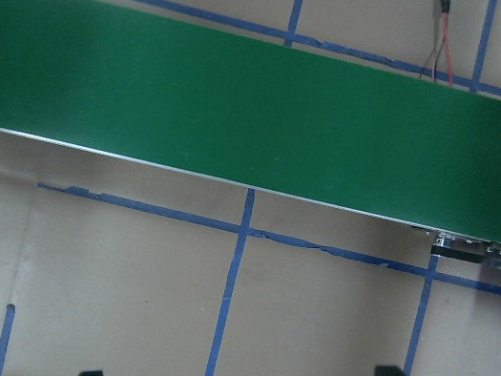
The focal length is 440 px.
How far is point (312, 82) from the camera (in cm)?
45.8
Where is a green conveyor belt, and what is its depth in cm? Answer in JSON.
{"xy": [66, 69], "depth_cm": 44.8}
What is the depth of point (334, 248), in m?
0.54
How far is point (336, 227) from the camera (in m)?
0.54
